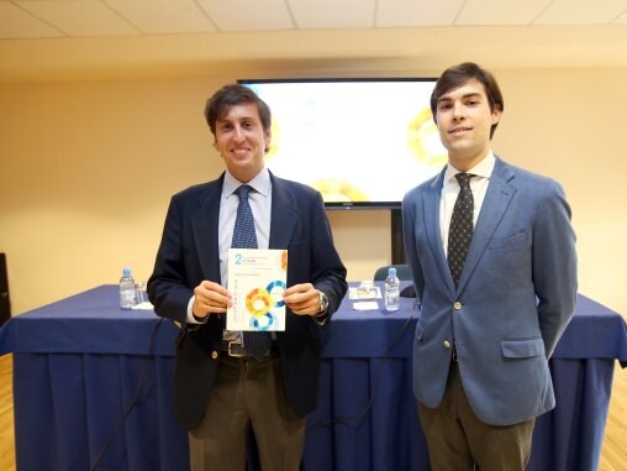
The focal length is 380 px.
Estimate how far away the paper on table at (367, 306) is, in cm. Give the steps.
Endpoints: (352, 306), (379, 305)
Real size ≈ 12.4 cm
Size in the image = √((379 − 352)² + (306 − 305)²) = 27 px
Distance = focal length × real size / size in the image = 380 × 12.4 / 27 = 174.5 cm
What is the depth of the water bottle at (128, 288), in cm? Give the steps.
Endpoints: (127, 267), (127, 309)
Real size ≈ 19.8 cm
Size in the image = 309 − 267 = 42 px
Distance = focal length × real size / size in the image = 380 × 19.8 / 42 = 179.1 cm
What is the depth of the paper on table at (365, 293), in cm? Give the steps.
Endpoints: (348, 293), (381, 292)
Real size ≈ 17.1 cm
Size in the image = √((381 − 348)² + (293 − 292)²) = 33 px
Distance = focal length × real size / size in the image = 380 × 17.1 / 33 = 196.9 cm
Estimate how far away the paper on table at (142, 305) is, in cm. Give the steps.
Endpoints: (131, 307), (154, 307)
Real size ≈ 10.6 cm
Size in the image = 154 − 131 = 23 px
Distance = focal length × real size / size in the image = 380 × 10.6 / 23 = 175.1 cm
